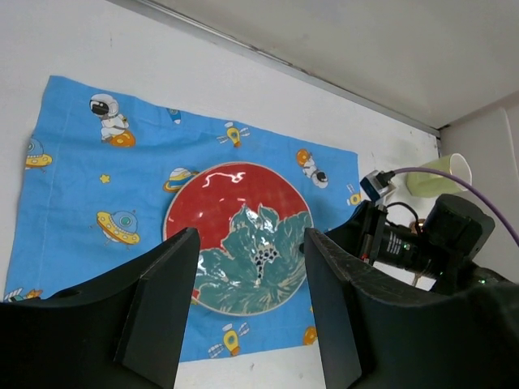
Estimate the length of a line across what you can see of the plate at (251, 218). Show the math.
Real size ≈ 22.6 cm
Edges: (209, 169), (278, 306)
Size in pixels = √((278 − 209)² + (306 − 169)²) = 153 px
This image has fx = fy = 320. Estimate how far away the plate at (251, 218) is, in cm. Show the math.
Depth = focal length × real size ÷ size in pixels = 320 × 22.6 ÷ 153 = 47.3 cm
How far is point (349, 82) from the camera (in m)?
0.70
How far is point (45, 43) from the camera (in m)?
0.41
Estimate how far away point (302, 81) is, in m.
0.64
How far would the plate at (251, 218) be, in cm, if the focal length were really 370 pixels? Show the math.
Depth = focal length × real size ÷ size in pixels = 370 × 22.6 ÷ 153 = 54.7 cm
